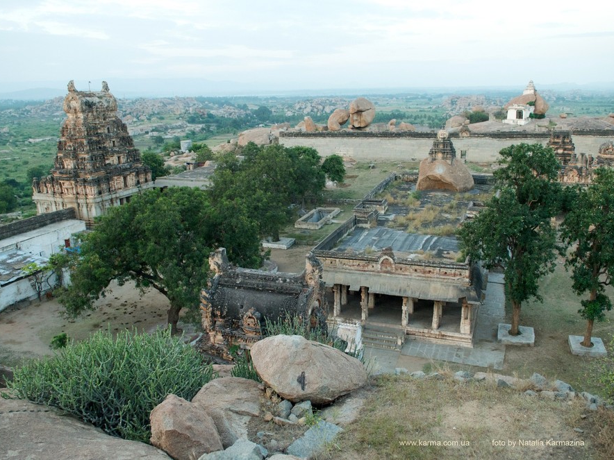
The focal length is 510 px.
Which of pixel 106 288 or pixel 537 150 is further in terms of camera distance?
pixel 106 288

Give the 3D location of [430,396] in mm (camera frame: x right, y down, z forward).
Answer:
(2566, 3468, 10584)

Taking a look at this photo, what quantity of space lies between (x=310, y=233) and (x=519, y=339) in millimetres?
19317

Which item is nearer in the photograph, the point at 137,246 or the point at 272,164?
the point at 137,246

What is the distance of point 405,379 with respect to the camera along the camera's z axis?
11426mm

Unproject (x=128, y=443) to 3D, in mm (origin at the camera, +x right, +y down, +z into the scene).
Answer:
(-2855, 3406, 8204)

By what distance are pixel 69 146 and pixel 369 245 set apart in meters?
24.6

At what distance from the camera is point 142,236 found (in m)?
22.4

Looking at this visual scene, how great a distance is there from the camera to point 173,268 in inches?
811

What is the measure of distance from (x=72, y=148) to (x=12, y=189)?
30736 millimetres

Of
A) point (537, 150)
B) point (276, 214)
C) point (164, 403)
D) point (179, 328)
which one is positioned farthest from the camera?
point (276, 214)

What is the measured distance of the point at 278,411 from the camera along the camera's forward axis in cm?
976

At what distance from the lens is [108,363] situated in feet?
32.2

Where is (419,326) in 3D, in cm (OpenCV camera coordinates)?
(476, 407, 2147)

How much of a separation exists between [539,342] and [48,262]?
24.2m

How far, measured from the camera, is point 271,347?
10.4 m

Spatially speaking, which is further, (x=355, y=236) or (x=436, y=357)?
(x=355, y=236)

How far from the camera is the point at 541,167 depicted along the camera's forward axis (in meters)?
18.9

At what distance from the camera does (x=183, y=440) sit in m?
8.25

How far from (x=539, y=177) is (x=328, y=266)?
9.10 metres

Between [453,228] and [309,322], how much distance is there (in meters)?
14.6

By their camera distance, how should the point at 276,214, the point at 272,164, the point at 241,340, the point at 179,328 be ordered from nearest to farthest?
the point at 241,340 < the point at 179,328 < the point at 276,214 < the point at 272,164

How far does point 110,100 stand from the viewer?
4029cm
